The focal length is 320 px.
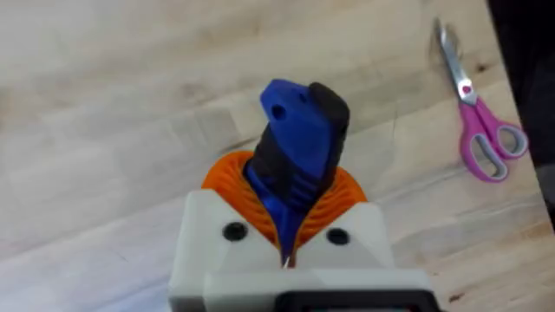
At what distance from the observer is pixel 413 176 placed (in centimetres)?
40.9

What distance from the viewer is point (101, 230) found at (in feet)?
1.238

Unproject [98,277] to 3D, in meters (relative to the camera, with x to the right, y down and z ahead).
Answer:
(-0.216, 0.149, 0.375)

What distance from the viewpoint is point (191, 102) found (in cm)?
38.6

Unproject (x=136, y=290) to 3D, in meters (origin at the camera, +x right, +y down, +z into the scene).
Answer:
(-0.173, 0.167, 0.379)

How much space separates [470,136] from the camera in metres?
0.401

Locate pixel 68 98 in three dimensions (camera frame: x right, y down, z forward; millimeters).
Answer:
(-251, -63, 374)

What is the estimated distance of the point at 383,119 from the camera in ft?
1.331

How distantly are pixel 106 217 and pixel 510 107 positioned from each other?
529mm

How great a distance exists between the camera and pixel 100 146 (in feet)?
1.239

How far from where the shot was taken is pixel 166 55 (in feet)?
1.254

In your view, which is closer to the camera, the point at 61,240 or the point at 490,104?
the point at 61,240

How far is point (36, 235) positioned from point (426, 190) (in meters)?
0.477

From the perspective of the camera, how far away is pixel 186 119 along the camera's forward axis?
38.6cm

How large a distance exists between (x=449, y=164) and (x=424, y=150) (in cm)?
3.9

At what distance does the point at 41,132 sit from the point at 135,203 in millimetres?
137

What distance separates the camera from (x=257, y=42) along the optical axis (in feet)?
1.282

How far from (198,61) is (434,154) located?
0.322 metres

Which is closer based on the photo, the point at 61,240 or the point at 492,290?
the point at 61,240

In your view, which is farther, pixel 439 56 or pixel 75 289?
pixel 439 56

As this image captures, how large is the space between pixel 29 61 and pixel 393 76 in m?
0.437
